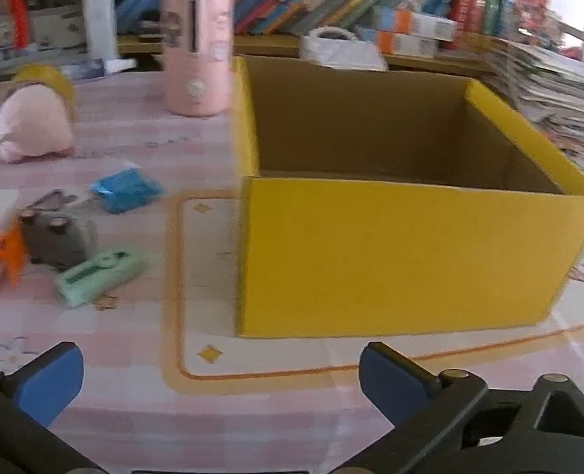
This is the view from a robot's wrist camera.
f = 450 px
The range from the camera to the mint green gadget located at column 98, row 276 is 29.2cm.
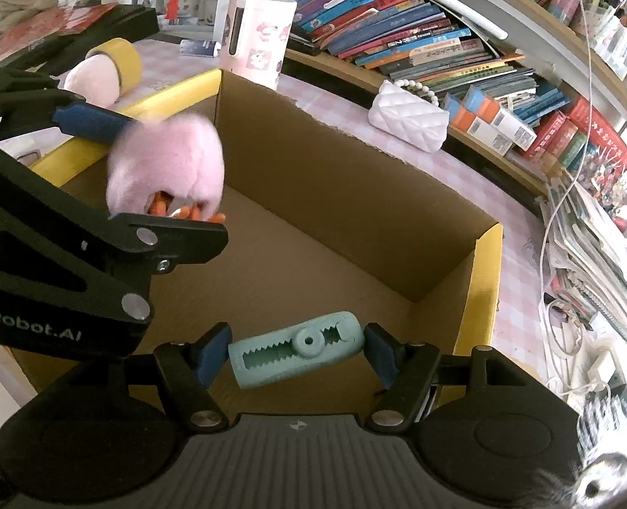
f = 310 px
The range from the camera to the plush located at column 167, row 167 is 10.2cm.
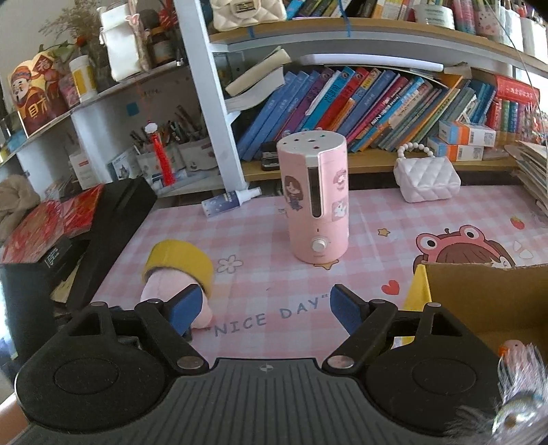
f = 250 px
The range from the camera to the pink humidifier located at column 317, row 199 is 28.0cm.
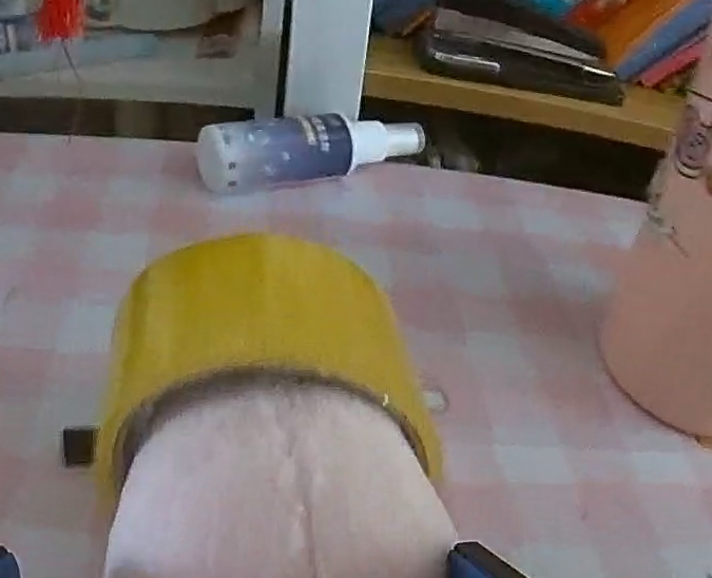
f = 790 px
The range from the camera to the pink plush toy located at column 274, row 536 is 14.0cm.
